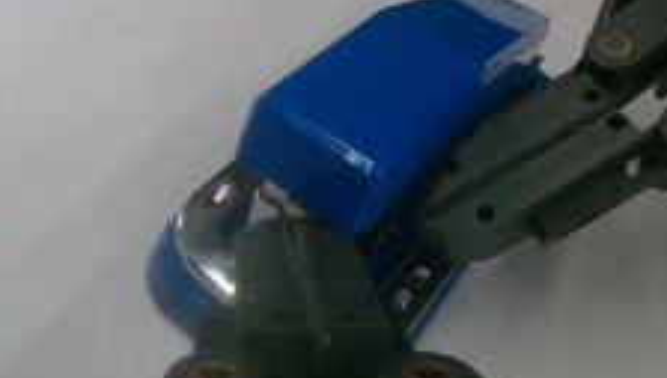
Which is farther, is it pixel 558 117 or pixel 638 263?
pixel 638 263

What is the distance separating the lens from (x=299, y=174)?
8.9cm

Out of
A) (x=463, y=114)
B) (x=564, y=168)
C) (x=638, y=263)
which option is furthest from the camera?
(x=638, y=263)

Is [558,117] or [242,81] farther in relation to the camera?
[242,81]

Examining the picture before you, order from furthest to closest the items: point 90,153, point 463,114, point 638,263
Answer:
point 638,263, point 90,153, point 463,114

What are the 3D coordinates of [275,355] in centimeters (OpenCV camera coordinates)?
(-0.7, 1.9, 7.3)

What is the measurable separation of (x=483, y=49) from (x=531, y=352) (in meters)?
0.077

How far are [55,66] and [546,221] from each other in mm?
134

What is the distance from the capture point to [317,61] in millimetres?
110

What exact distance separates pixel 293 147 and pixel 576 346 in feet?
0.324

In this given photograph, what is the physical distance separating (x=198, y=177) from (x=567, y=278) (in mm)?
97

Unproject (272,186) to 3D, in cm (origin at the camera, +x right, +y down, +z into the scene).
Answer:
(-0.9, 0.0, 9.4)

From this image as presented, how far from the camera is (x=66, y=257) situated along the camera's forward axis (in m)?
0.138

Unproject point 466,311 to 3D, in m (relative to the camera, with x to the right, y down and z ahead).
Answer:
(0.031, 0.029, 0.158)

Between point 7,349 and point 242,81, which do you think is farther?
point 242,81

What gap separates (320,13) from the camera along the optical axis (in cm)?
22.5

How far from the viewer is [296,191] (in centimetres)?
9.1

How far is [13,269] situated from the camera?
0.432 feet

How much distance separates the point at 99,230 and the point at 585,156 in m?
0.102

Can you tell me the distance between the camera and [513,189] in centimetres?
12.9

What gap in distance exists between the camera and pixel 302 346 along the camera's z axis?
0.242 feet

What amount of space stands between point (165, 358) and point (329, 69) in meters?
0.067

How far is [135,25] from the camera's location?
19.7 cm
